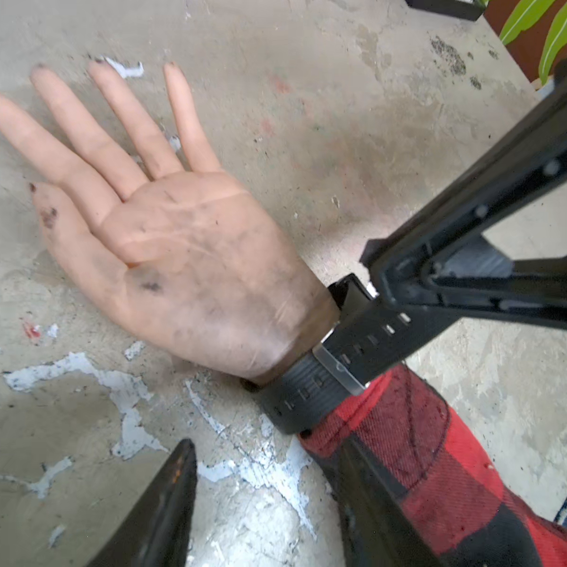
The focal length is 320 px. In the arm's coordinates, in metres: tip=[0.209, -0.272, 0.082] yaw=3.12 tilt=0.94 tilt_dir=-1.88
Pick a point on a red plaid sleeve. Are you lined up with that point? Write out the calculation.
Red plaid sleeve: at (433, 457)
Spot straight below the gripper: (218, 447)
Gap right in the picture: about 0.071 m
Gap up in the picture: about -0.002 m
Picture right, in the arm's axes = (cos(yaw), sin(yaw)) = (cos(3.12), sin(3.12)) = (-1.000, 0.022)
Picture up, in the arm's axes = (-sin(yaw), cos(yaw)) = (-0.022, -1.000)
Move = gap right * picture right + gap up * picture up = 0.071 * (-1.000, 0.022) + (-0.002) * (-0.022, -1.000) = (-0.071, 0.004) m
Goal = tip + move = (0.209, -0.272) + (-0.071, 0.004) = (0.138, -0.268) m
Distance to move = sqrt((-0.071)^2 + 0.004^2) = 0.071 m
Lined up (within 0.02 m)? 0.071 >= 0.02, so no
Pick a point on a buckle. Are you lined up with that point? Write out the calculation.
Buckle: at (340, 368)
Spot straight below the gripper: (218, 447)
Gap right in the picture: about 0.030 m
Gap up in the picture: about 0.027 m
Picture right, in the arm's axes = (cos(yaw), sin(yaw)) = (cos(3.12), sin(3.12)) = (-1.000, 0.022)
Picture up, in the arm's axes = (-sin(yaw), cos(yaw)) = (-0.022, -1.000)
Move = gap right * picture right + gap up * picture up = 0.030 * (-1.000, 0.022) + 0.027 * (-0.022, -1.000) = (-0.031, -0.026) m
Goal = tip + move = (0.209, -0.272) + (-0.031, -0.026) = (0.178, -0.298) m
Distance to move = sqrt((-0.031)^2 + (-0.026)^2) = 0.040 m
Lined up (within 0.02 m)? 0.040 >= 0.02, so no
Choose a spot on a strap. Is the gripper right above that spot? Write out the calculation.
Strap: at (310, 392)
Spot straight below the gripper: (218, 447)
Gap right in the picture: about 0.023 m
Gap up in the picture: about 0.019 m
Picture right, in the arm's axes = (cos(yaw), sin(yaw)) = (cos(3.12), sin(3.12)) = (-1.000, 0.022)
Picture up, in the arm's axes = (-sin(yaw), cos(yaw)) = (-0.022, -1.000)
Move = gap right * picture right + gap up * picture up = 0.023 * (-1.000, 0.022) + 0.019 * (-0.022, -1.000) = (-0.023, -0.018) m
Goal = tip + move = (0.209, -0.272) + (-0.023, -0.018) = (0.186, -0.290) m
Distance to move = sqrt((-0.023)^2 + (-0.018)^2) = 0.029 m
Lined up (within 0.02 m)? 0.029 >= 0.02, so no
